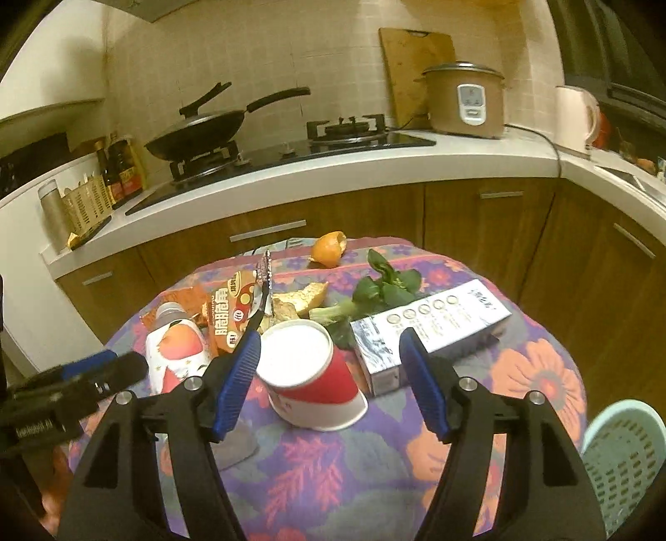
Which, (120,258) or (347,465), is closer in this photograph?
(347,465)

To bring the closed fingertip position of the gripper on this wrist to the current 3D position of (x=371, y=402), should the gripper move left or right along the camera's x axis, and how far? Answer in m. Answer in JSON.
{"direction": "right", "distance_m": 0.030}

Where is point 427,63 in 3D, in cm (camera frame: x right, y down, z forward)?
(36.6, -79.7, 69.1)

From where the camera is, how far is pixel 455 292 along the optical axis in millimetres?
211

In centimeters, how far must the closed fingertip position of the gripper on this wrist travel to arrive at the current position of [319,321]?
12.1

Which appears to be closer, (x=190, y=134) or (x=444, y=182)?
(x=444, y=182)

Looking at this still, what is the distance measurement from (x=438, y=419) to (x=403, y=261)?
0.896ft

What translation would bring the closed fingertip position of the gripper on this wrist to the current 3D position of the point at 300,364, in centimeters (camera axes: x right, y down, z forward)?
(-1.9, 1.8, 1.1)

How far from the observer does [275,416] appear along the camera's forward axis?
185 millimetres

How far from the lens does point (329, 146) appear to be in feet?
1.776

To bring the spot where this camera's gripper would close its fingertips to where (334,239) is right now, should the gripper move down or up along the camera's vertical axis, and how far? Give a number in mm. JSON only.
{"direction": "up", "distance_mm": 78}

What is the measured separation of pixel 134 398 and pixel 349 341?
0.630ft

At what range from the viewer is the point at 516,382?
0.522ft

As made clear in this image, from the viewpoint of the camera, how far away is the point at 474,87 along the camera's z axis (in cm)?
48.9

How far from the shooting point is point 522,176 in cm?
42.3

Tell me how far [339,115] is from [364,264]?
761 mm

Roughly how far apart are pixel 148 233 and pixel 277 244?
0.871ft

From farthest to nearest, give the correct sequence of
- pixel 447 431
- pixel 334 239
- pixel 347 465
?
pixel 334 239 > pixel 347 465 > pixel 447 431

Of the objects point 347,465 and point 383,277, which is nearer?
point 347,465

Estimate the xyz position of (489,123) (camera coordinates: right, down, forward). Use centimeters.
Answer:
(45.7, -42.7, 54.9)

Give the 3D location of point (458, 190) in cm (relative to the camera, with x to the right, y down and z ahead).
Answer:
(24.9, -15.9, 44.7)

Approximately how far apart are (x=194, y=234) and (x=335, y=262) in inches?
11.12

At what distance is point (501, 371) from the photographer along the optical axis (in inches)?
6.81

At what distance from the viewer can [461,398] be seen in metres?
0.068

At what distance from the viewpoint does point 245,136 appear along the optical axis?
32.79 inches

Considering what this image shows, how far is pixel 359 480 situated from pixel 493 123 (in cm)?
84.7

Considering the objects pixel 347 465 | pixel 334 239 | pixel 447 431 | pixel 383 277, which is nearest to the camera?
pixel 447 431
